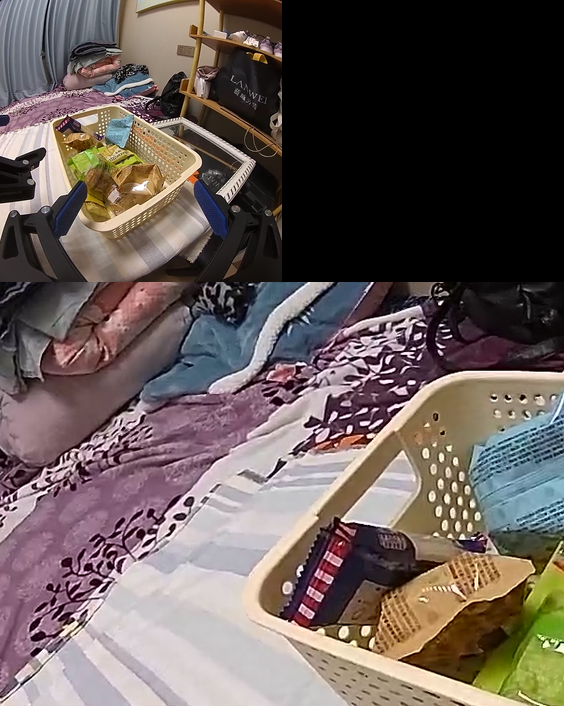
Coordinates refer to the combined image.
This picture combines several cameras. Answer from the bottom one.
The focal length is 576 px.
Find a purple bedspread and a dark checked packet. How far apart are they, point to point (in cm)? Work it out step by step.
Purple bedspread: at (0, 571), depth ≈ 93.2 cm
Dark checked packet: at (363, 561), depth ≈ 23.9 cm
Gap across the image ≈ 65.2 cm
Depth gap = 93.2 - 23.9 = 69.3 cm
Total distance = sqrt(gap across the image^2 + depth gap^2) = sqrt(65.2^2 + 69.3^2) = 95.2 cm
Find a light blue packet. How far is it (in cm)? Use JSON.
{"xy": [555, 473], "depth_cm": 27.5}
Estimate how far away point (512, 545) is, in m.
0.309
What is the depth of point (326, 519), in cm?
27.4
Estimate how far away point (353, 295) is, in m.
1.076
